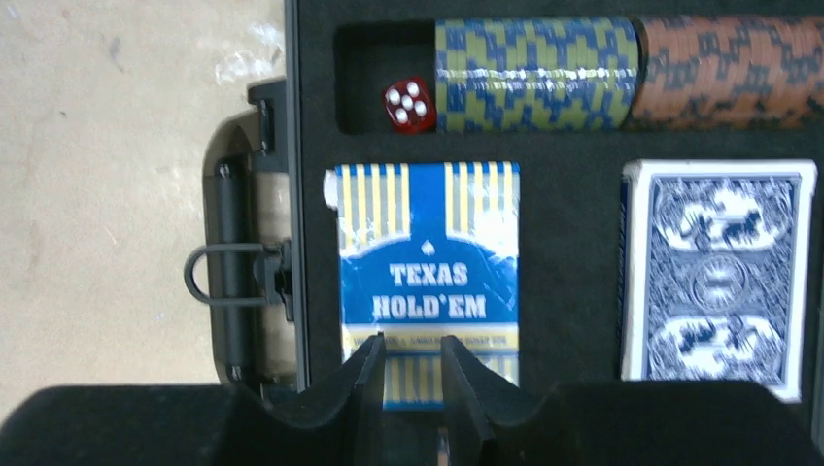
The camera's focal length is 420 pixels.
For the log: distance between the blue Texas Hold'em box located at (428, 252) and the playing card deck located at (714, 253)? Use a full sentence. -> The 3D distance between the blue Texas Hold'em box located at (428, 252) and the playing card deck located at (714, 253) comes to 4.1in.
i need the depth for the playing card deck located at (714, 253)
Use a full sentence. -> The playing card deck located at (714, 253) lies at roughly 6.0in from the camera.
